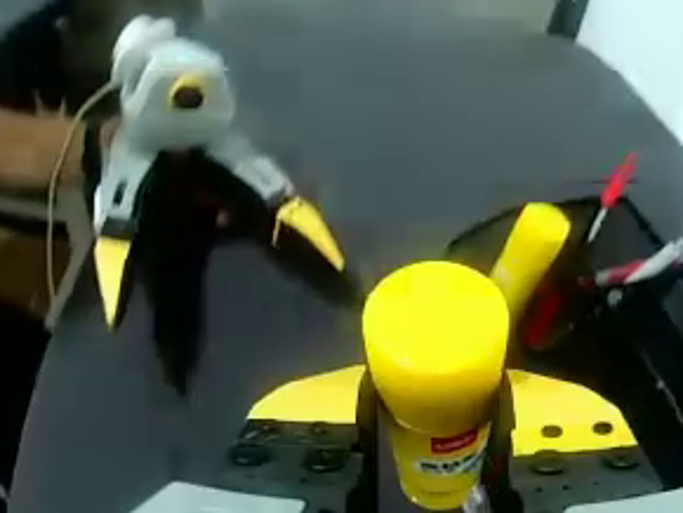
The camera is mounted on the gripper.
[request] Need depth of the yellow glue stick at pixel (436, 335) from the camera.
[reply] 98 millimeters.
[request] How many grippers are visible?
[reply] There are two grippers.
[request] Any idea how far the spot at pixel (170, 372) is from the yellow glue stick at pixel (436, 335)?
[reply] 249 millimeters.
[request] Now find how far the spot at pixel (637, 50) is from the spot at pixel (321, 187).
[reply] 633 millimeters.
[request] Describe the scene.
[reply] A gripper with yellow-tipped jaws holds a yellow tube with a red and white label above a dark grey table. Another gripper, white with pointed yellow tips, is open at the upper left. On the right is a dark container with a yellow cylinder and some red and white pen-like items.
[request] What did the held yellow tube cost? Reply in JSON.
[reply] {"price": null, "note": "The price can't be told from the photo."}
